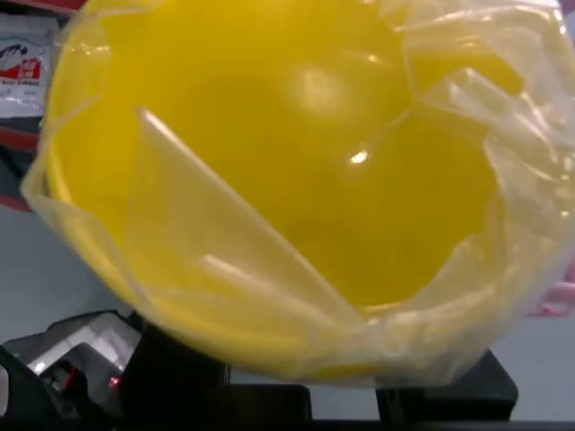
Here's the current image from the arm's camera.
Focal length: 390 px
Estimate, in the real 3D scene, the distance from the point at (x=24, y=42) to the point at (x=30, y=31). Reply in plain English.
My estimate is 1.1 inches.

Estimate, in the real 3D scene, the distance from the point at (x=25, y=66) to the point at (x=14, y=28). Reply in plain English.
My estimate is 3.7 inches.

Estimate, in the real 3D scene, the distance from the point at (x=46, y=315) to the point at (x=26, y=36). Reply in plain English.
My estimate is 30.9 inches.

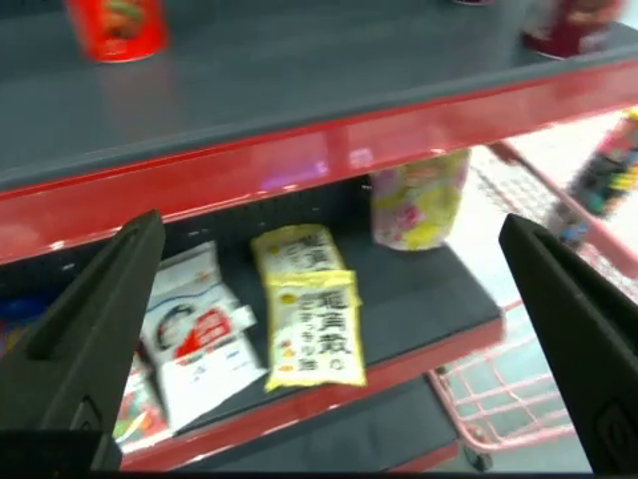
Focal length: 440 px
Estimate, in the real 3D scene, the distance from the point at (x=588, y=65) to the point at (x=386, y=292). Reply in plain English.
My estimate is 17.0 inches.

Estimate, in the real 3D scene, the distance from the point at (x=289, y=206) to the point at (x=407, y=407). Reply in plain English.
My estimate is 21.3 inches.

Estimate, in the real 3D scene, the distance from the point at (x=243, y=177) to the point at (x=348, y=45). Reply in plain English.
My estimate is 6.8 inches.

